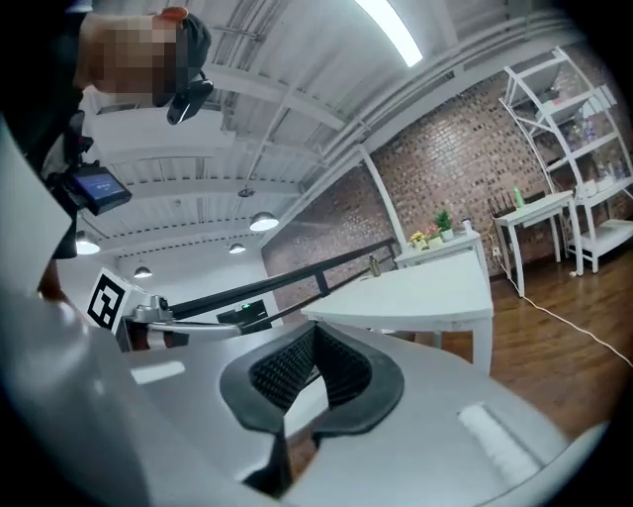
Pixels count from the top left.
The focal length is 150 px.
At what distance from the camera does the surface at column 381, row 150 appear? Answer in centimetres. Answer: about 198.3cm
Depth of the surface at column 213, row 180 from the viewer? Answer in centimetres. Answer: about 219.9cm
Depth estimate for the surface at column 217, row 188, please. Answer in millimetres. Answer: about 2237mm
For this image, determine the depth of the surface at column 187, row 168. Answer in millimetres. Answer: about 1720mm
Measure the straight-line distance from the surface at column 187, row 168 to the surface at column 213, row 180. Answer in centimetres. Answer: about 51.2cm
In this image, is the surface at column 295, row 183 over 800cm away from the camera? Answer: no
